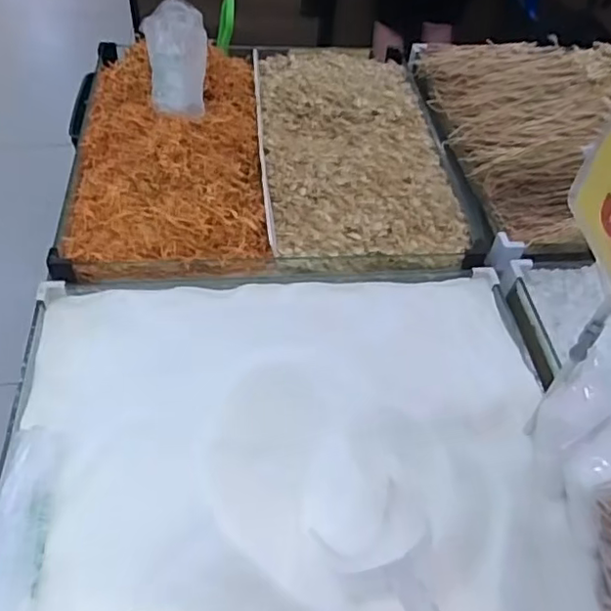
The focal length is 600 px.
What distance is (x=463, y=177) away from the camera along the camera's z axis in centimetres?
124.3

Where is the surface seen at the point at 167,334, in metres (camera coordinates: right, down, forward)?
(-0.211, 0.045, 0.926)

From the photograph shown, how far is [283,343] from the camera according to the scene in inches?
34.21

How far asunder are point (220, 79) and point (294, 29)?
147.5 cm

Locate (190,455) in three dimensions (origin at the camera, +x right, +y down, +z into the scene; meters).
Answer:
(-0.135, 0.175, 0.707)

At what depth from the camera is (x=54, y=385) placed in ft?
2.802

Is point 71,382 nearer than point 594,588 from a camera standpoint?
No

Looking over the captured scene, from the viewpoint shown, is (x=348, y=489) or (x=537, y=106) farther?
(x=537, y=106)

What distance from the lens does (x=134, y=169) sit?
1.092 metres

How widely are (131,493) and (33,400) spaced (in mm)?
239

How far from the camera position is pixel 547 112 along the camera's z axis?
1.260 meters

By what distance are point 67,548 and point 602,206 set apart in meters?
0.702

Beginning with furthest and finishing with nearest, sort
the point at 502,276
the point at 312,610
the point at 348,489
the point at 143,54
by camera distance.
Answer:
1. the point at 143,54
2. the point at 502,276
3. the point at 348,489
4. the point at 312,610

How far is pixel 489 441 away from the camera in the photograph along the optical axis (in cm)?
78.0

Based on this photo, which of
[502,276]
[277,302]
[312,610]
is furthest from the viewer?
[502,276]

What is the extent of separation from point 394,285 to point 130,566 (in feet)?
1.923

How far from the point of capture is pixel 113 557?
2.221ft

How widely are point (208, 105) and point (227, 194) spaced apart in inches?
10.14

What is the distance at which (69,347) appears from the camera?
908 mm

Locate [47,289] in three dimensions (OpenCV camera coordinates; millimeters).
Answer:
(-416, -25, 973)

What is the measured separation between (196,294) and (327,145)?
0.449 metres

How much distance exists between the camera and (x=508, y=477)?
2.501ft

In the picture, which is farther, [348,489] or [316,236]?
[316,236]
